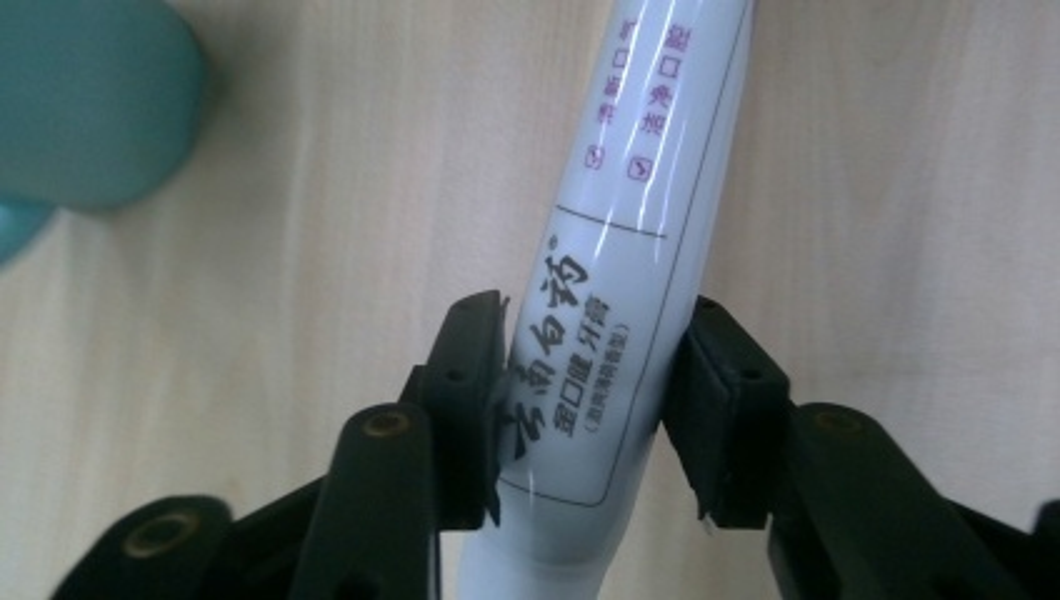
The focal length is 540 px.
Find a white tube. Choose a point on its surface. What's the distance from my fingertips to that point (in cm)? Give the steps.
Where the fingertips would meet: pixel (576, 336), depth ≈ 11.4 cm
White tube: pixel (608, 301), depth ≈ 8.1 cm
Ahead = object depth - fingertip depth = 8.1 - 11.4 = -3.3 cm
Right of the fingertips ≈ 0.2 cm
Down from the fingertips ≈ -0.7 cm
Straight-line distance = √(ahead² + right² + down²) = √((-3.3)² + 0.2² + (-0.7)²) = 3.4 cm
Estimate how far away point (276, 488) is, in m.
0.16
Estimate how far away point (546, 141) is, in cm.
15.3
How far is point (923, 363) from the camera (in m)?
0.14
